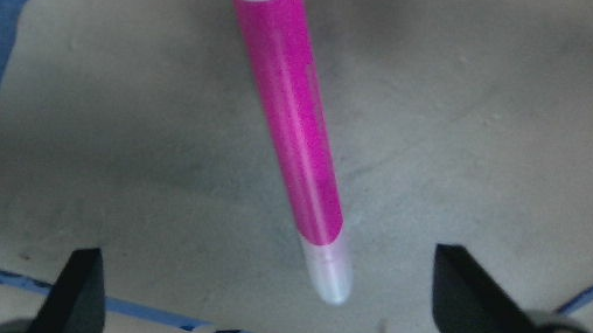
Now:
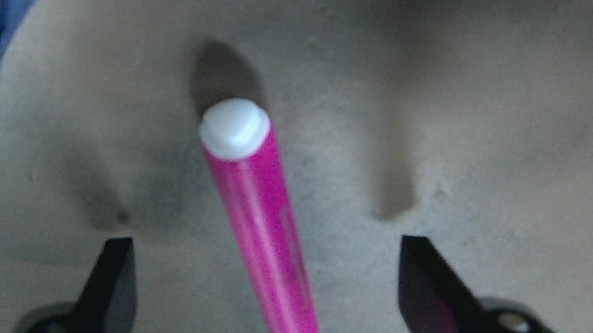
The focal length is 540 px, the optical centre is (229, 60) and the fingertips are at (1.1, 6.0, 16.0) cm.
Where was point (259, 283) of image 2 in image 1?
[284, 150]
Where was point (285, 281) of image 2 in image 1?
[309, 146]
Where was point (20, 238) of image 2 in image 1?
[58, 120]
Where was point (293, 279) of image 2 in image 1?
[317, 150]
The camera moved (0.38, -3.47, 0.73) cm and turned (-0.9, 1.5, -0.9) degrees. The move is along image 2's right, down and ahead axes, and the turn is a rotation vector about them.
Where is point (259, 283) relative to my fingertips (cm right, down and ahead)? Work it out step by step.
In image 1: (284, 150)
Lens distortion: small
Corrected for the turn = (284, 150) rotated by (0.9, -1.5, 0.9) degrees = (268, 142)
Parallax in y = 142 - 283 = -141 px
Pixels from centre = 142 - 60 = 82 px
Depth = (focal length × move down - pixels from centre × move ahead) / parallax = (540 × (-3.47) - 82 × 0.73) / (-141) = (-1873.8 - 59.86) / (-141) = -1933.66 / (-141) = 13.7 cm
Right of the camera = (x - centre x) × depth / focal length = (259 - 229) × 13.7 / 540 = 0.8 cm
Down from the camera = (y - centre y) × depth / focal length = (283 - 60) × 13.7 / 540 = 5.7 cm
From the fingertips = (right, down, depth) - fingertips = (0.8, 5.7, 13.7) - (1.1, 6.0, 16.0) = (-0.3, -0.3, -2.3) cm
Between the fingers? yes
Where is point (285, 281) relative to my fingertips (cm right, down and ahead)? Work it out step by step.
In image 1: (309, 146)
Lens distortion: small
Corrected for the turn = (309, 146) rotated by (0.9, -1.5, 0.9) degrees = (293, 138)
Parallax in y = 138 - 281 = -143 px
Pixels from centre = 138 - 60 = 78 px
Depth = (focal length × move down - pixels from centre × move ahead) / parallax = (540 × (-3.47) - 78 × 0.73) / (-143) = (-1873.8 - 56.94) / (-143) = -1930.74 / (-143) = 13.5 cm
Right of the camera = (x - centre x) × depth / focal length = (285 - 229) × 13.5 / 540 = 1.4 cm
Down from the camera = (y - centre y) × depth / focal length = (281 - 60) × 13.5 / 540 = 5.5 cm
From the fingertips = (right, down, depth) - fingertips = (1.4, 5.5, 13.5) - (1.1, 6.0, 16.0) = (0.3, -0.5, -2.5) cm
Between the fingers? yes
